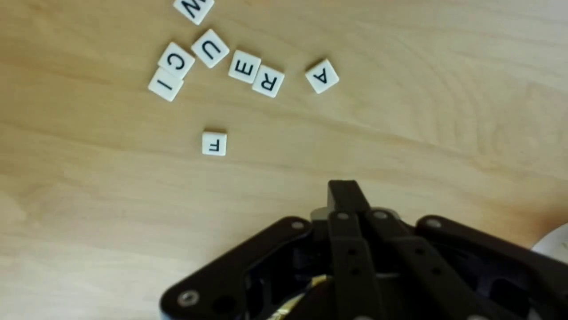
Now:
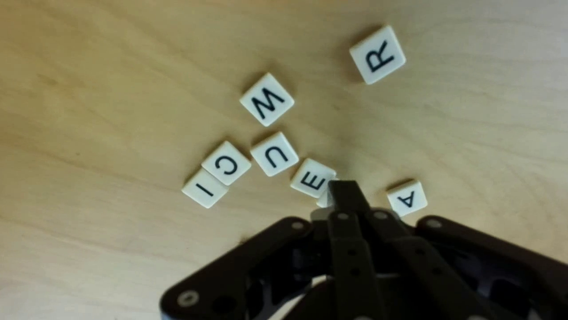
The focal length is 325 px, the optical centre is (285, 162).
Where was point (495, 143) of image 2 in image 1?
[380, 18]
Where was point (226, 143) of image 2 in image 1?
[172, 43]
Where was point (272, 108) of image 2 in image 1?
[198, 8]
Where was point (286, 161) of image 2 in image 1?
[219, 52]
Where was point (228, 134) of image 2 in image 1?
[173, 36]
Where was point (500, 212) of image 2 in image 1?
[402, 81]
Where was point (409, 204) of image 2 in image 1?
[324, 81]
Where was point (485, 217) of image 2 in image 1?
[391, 87]
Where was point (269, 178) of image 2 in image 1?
[210, 69]
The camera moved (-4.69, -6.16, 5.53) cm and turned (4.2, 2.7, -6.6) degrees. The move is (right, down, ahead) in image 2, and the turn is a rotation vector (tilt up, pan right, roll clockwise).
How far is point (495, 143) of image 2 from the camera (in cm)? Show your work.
Match in image 1: (380, 18)
Lens distortion: small
With the camera's turn undone = (380, 18) rotated by (-4.2, -2.7, 6.6) degrees = (375, 58)
Disparity in x = 375 - 495 = -120 px
Pixels from centre = 375 - 285 = 90 px
Depth = (focal length * move right - pixels from centre * move ahead) / disparity = (325 * (-4.69) - 90 * 5.53) / (-120) = (-1524.25 - 497.7) / (-120) = -2021.95 / (-120) = 16.8 cm
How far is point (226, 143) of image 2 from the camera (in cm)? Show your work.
Match in image 1: (172, 43)
Lens distortion: small
With the camera's turn undone = (172, 43) rotated by (-4.2, -2.7, 6.6) degrees = (171, 55)
Disparity in y = 55 - 143 = -88 px
Pixels from centre = 55 - 162 = -107 px
Depth = (focal length * move down - pixels from centre * move ahead) / disparity = (325 * (-6.16) - (-107) * 5.53) / (-88) = (-2002 - (-591.71)) / (-88) = -1410.29 / (-88) = 16.0 cm
